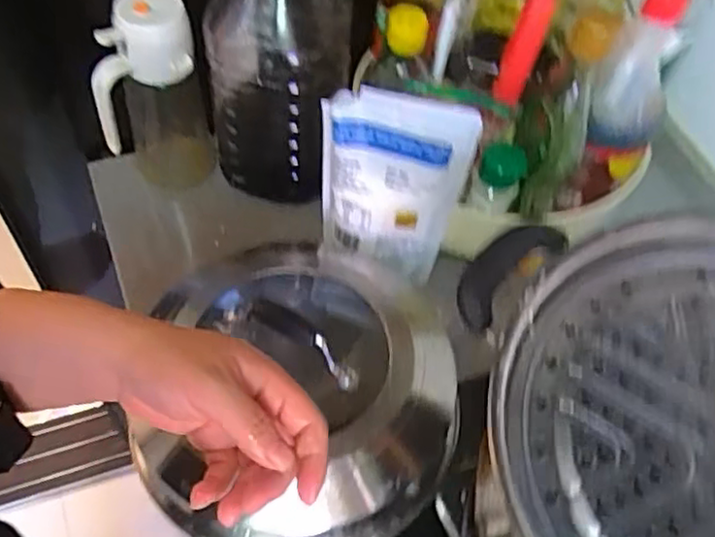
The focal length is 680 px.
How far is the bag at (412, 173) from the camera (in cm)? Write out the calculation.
Edges: (417, 96), (417, 284)
Real size ≈ 15.4 cm
Apparent size = 284 - 96 = 188 px
Depth = focal length · real size / apparent size = 680 · 15.4 / 188 = 55.7 cm
